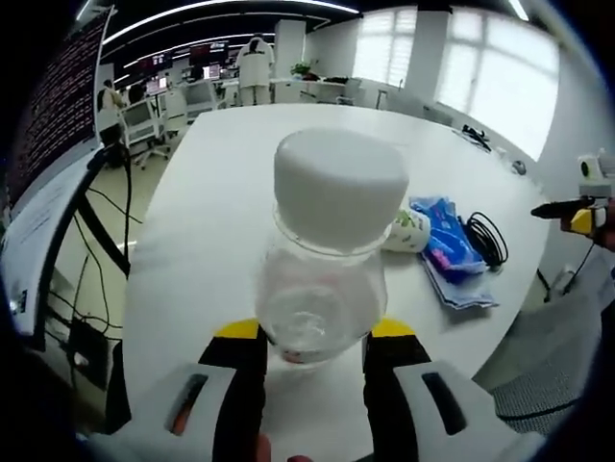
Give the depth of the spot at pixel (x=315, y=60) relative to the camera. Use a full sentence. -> The distance between the lens and the spot at pixel (x=315, y=60) is 466.4 cm.
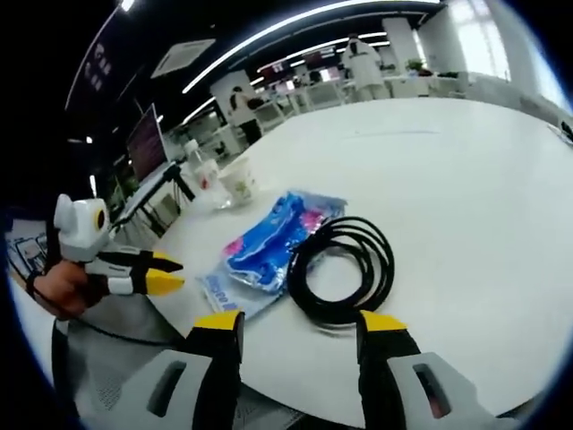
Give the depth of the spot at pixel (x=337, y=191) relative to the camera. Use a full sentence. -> The distance between the lens and the spot at pixel (x=337, y=191) is 31.2 cm.
